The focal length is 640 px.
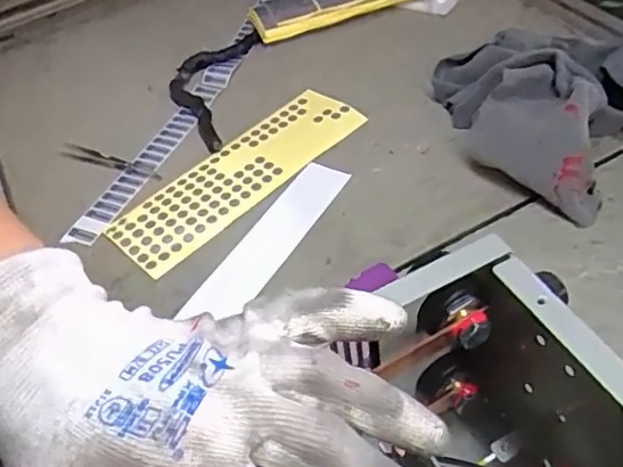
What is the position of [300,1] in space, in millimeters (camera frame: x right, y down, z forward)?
(-13, -269, 740)

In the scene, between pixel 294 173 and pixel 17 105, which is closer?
pixel 294 173

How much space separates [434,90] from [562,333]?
0.403 metres

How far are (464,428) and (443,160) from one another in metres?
0.259

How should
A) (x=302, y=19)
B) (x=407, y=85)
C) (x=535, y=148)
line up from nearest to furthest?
(x=535, y=148), (x=407, y=85), (x=302, y=19)

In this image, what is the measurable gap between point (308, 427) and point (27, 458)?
3.64 inches

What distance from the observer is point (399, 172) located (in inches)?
22.33

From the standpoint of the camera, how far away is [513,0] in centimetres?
74.7

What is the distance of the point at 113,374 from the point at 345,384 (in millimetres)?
80

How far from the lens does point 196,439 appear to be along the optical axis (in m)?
0.203

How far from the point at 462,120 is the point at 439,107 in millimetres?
34

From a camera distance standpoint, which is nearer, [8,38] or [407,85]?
[407,85]

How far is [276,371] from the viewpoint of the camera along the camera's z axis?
22.8 cm

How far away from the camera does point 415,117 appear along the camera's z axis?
62.0cm

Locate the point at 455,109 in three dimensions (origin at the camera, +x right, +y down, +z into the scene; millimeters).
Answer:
(138, -119, 608)

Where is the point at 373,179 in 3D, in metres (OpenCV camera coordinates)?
(0.055, -0.048, 0.563)

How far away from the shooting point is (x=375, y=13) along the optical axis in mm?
744

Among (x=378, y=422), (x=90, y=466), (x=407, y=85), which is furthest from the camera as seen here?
(x=407, y=85)

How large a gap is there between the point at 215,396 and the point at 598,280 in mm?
360

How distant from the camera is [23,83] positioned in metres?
0.764

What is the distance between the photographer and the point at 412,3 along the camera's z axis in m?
0.749

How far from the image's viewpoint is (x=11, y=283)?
0.787ft
